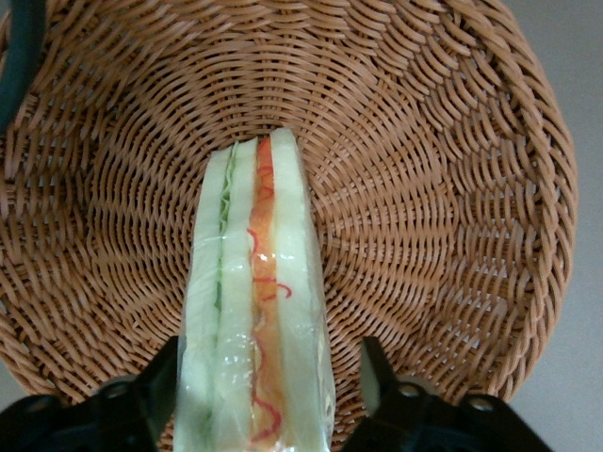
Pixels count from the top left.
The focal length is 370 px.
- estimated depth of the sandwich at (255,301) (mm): 133
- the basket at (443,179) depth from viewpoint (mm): 203
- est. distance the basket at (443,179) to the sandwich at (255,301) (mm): 130
